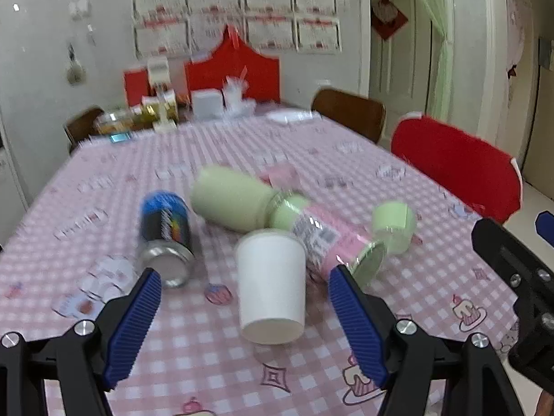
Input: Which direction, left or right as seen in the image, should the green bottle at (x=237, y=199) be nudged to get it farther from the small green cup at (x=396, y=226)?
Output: left
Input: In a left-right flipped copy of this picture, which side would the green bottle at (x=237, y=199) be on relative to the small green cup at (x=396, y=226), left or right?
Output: right
